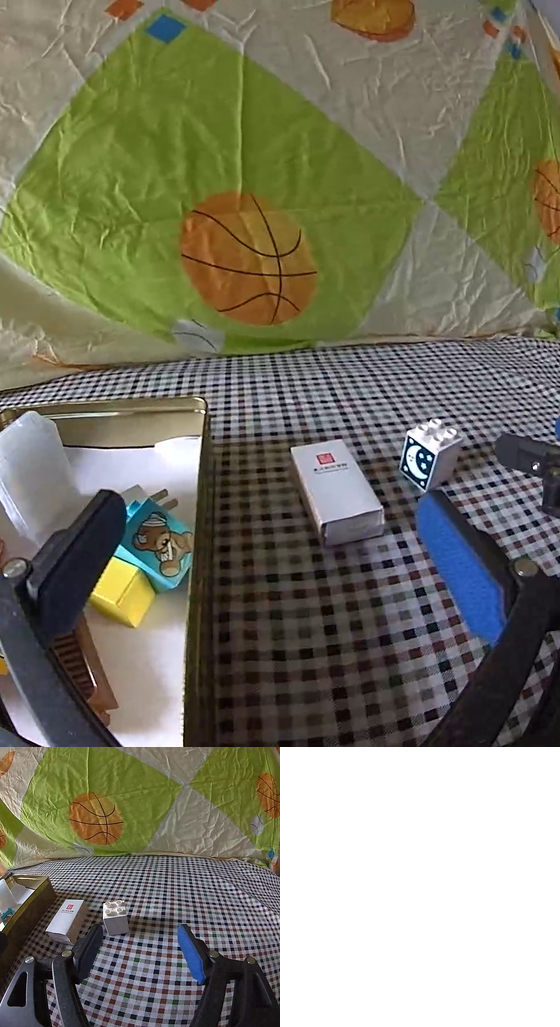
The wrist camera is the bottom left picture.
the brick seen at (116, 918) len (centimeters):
4.8
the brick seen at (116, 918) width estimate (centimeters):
3.1
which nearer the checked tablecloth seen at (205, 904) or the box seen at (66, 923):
box
